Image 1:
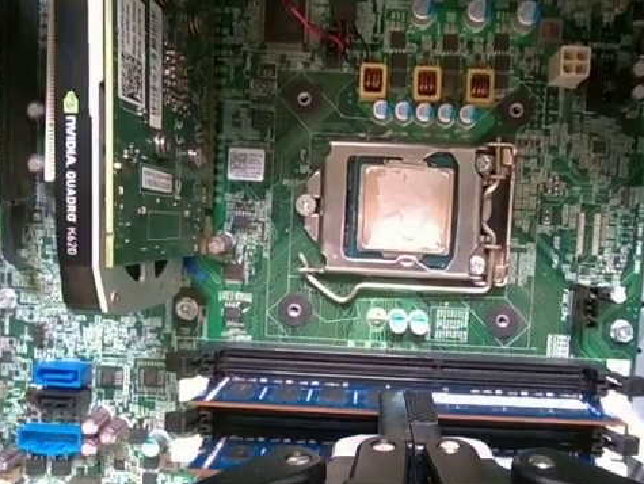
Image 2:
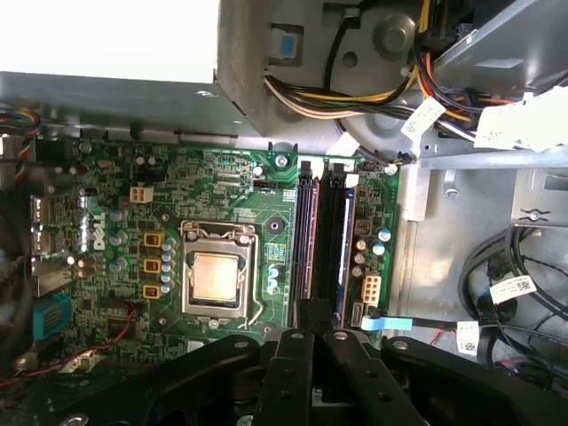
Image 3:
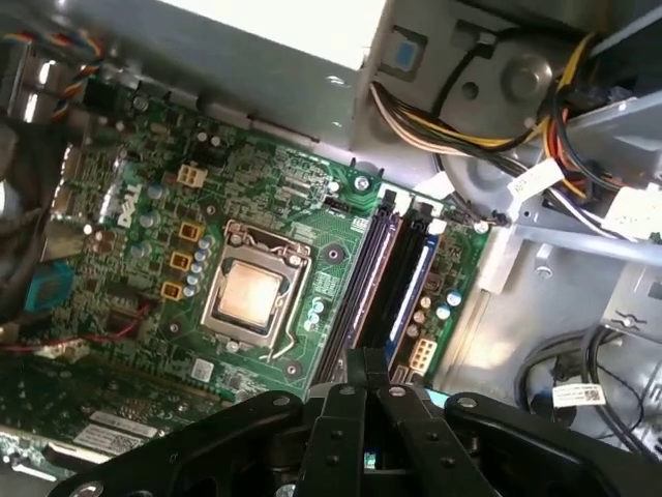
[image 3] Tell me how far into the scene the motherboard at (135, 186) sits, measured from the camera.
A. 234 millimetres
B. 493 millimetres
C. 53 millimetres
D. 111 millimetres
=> A
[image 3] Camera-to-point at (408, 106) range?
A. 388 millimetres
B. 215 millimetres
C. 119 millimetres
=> B
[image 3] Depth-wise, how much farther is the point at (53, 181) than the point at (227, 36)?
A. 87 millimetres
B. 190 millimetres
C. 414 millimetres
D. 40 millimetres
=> A
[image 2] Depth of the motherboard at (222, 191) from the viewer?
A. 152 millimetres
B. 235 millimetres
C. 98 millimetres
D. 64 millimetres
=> B
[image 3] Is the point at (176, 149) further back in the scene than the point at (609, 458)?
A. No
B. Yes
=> B
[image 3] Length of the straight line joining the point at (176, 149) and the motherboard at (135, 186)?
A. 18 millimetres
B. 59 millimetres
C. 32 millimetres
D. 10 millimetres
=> C
